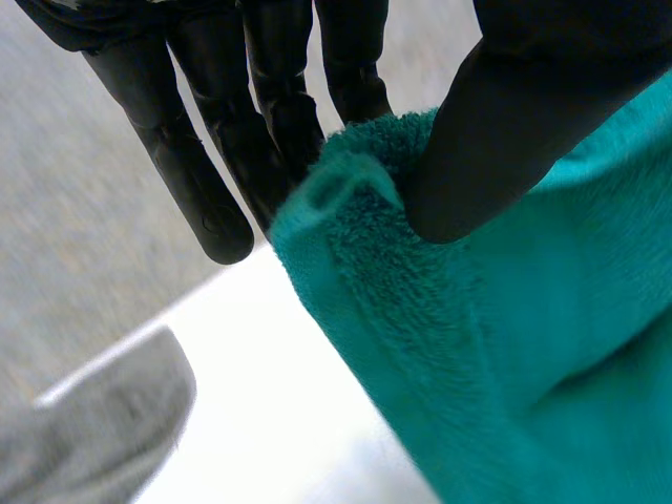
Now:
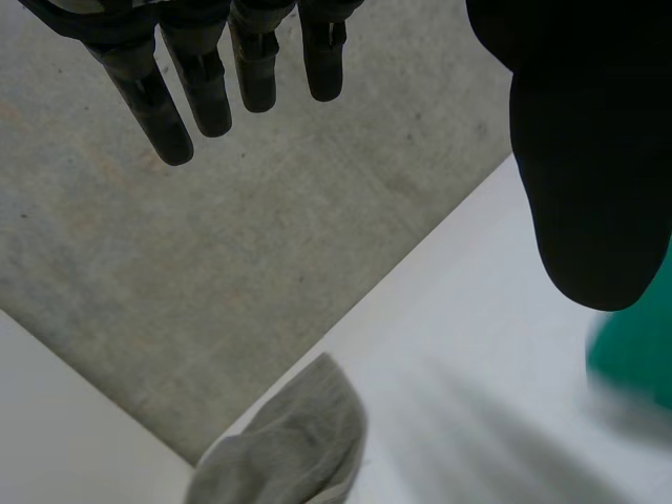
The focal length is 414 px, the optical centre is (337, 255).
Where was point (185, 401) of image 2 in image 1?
out of view
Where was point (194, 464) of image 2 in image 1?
out of view
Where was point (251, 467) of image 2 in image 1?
[54, 436]
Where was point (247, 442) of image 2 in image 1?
[55, 409]
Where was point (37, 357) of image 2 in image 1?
out of view
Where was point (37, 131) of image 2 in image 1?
out of view
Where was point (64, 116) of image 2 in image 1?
out of view
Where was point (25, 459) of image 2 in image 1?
out of view
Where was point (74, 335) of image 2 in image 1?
out of view
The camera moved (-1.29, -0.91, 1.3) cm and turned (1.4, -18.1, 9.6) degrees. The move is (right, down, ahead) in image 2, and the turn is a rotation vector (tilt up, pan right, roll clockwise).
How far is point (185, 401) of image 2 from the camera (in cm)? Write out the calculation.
Match in image 1: out of view, so can't triangulate
Depth ≈ 69.8 cm
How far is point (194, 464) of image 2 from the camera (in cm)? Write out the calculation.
Match in image 1: out of view, so can't triangulate
Depth ≈ 71.1 cm
